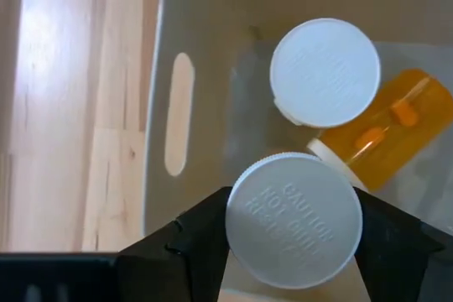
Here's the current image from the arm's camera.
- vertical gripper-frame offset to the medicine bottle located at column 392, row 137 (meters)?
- up 0.016 m
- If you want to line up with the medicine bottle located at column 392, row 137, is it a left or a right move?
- right
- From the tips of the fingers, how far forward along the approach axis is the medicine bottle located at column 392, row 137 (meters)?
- 0.036 m
